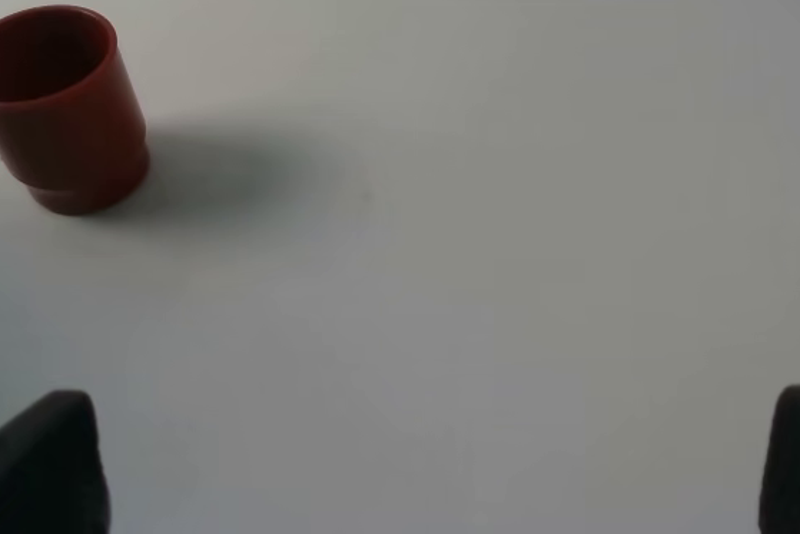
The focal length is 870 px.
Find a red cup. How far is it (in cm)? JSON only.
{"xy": [40, 75], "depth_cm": 44.8}
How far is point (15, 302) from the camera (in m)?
0.420
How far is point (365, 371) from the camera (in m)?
0.390
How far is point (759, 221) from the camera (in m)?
0.442
